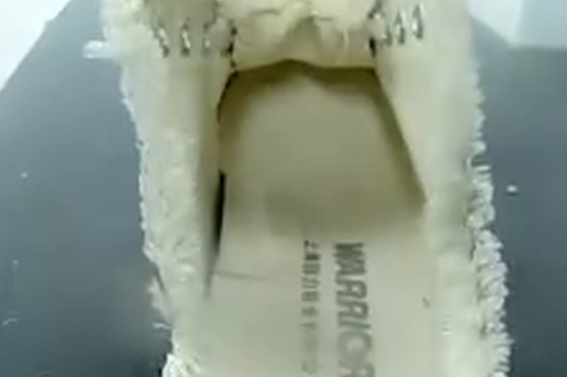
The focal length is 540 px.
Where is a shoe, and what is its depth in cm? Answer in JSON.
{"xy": [299, 72], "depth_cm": 15.3}
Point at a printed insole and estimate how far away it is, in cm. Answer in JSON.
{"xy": [322, 330], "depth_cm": 13.0}
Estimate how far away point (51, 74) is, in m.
0.339
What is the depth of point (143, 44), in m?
0.106
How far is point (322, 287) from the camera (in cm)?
13.8
